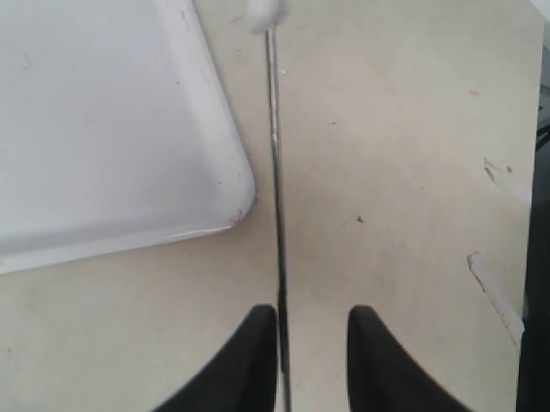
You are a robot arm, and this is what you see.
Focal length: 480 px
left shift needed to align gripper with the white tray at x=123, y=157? yes
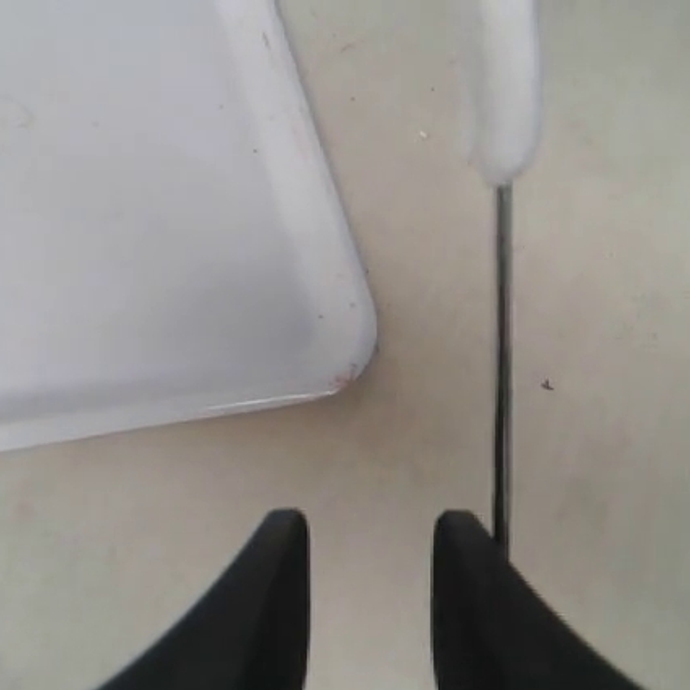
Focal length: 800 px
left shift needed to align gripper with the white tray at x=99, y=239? yes
